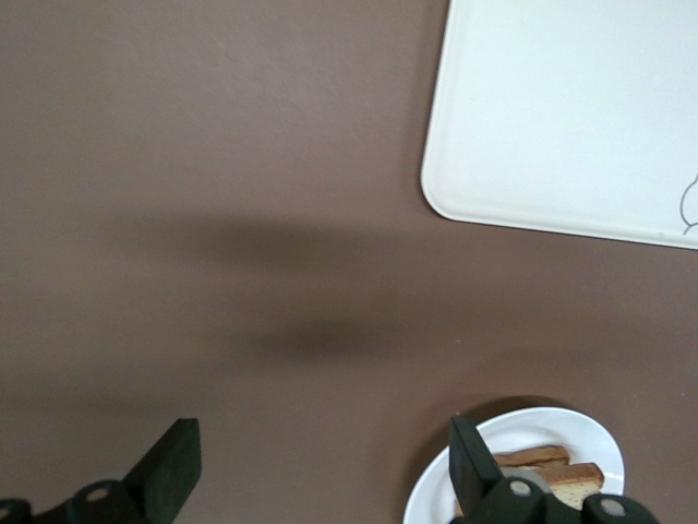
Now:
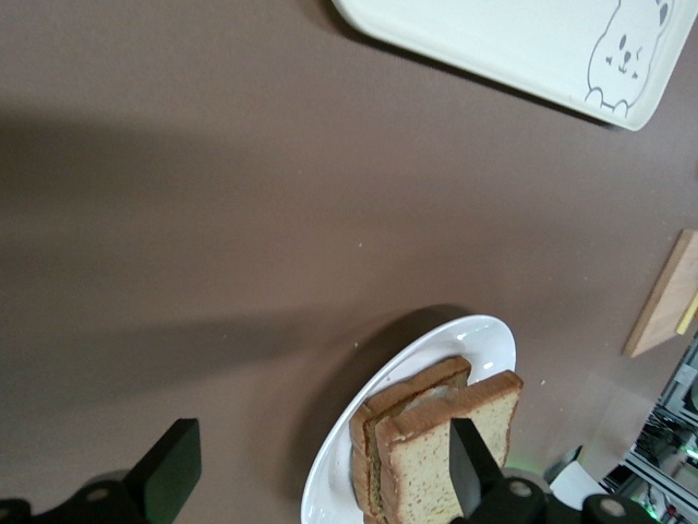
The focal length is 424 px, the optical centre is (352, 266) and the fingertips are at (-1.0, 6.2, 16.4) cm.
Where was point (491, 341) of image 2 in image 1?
[590, 438]
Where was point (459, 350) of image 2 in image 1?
[561, 442]
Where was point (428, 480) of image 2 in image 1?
out of view
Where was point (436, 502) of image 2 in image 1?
out of view
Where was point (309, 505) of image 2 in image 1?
[410, 521]
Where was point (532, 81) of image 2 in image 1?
[613, 228]
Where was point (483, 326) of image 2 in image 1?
[579, 422]
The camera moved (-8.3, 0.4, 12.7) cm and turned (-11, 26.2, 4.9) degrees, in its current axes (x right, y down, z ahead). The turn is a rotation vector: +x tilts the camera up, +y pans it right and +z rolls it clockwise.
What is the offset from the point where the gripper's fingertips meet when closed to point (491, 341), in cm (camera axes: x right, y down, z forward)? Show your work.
Same point in image 1: (590, 438)
Lens distortion: small
With the camera's turn undone = (590, 438) rotated by (11, -26.2, -4.9) degrees = (377, 323)
Parallax in x = 377 - 491 = -114 px
Pixels from centre = 377 - 352 = 25 px
Depth = (focal length × move right - pixels from centre × move ahead) / parallax = (424 × (-8.3) - 25 × 12.7) / (-114) = (-3519.2 - 317.5) / (-114) = -3836.7 / (-114) = 33.7 cm
Right of the camera = (x - centre x) × depth / focal length = (491 - 352) × 33.7 / 424 = 11.0 cm
Down from the camera = (y - centre y) × depth / focal length = (341 - 266) × 33.7 / 424 = 6.0 cm
Offset = (right, down, depth) - fingertips = (11.0, 6.0, 33.7) - (-1.0, 6.2, 16.4) = (12.0, -0.2, 17.3) cm
Is that point where the fingertips would close? no
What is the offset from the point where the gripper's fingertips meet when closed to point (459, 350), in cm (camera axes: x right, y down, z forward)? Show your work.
Same point in image 1: (561, 442)
Lens distortion: small
With the camera's turn undone = (561, 442) rotated by (11, -26.2, -4.9) degrees = (356, 331)
Parallax in x = 356 - 459 = -103 px
Pixels from centre = 356 - 352 = 4 px
Depth = (focal length × move right - pixels from centre × move ahead) / parallax = (424 × (-8.3) - 4 × 12.7) / (-103) = (-3519.2 - 50.8) / (-103) = -3570 / (-103) = 34.7 cm
Right of the camera = (x - centre x) × depth / focal length = (459 - 352) × 34.7 / 424 = 8.8 cm
Down from the camera = (y - centre y) × depth / focal length = (350 - 266) × 34.7 / 424 = 6.9 cm
Offset = (right, down, depth) - fingertips = (8.8, 6.9, 34.7) - (-1.0, 6.2, 16.4) = (9.8, 0.7, 18.3) cm
Is that point where the fingertips would close? no
